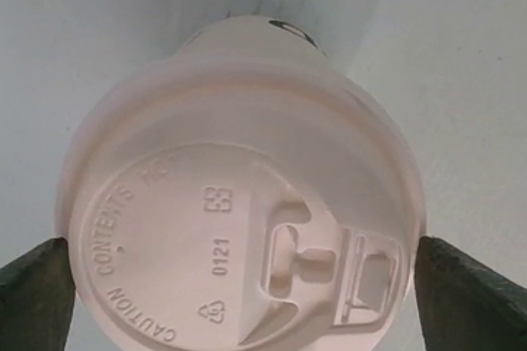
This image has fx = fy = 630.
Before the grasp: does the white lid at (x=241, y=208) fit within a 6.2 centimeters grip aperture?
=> Nope.
